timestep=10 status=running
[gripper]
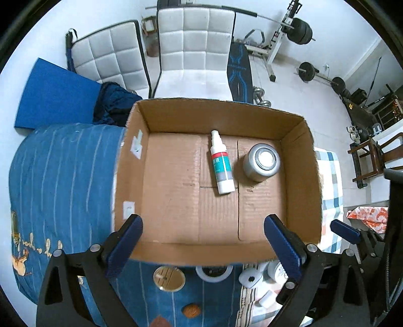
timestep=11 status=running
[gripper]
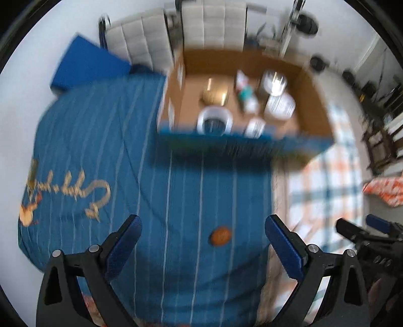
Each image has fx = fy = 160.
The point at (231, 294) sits 25.4cm from the camera.
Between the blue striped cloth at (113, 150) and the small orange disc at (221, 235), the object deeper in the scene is the blue striped cloth.
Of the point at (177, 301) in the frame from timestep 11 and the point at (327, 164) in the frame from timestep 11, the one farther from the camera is the point at (327, 164) in the frame from timestep 11.
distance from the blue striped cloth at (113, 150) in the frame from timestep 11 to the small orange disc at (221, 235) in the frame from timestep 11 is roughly 31.9cm
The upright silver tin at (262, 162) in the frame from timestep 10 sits 28.2cm from the camera.
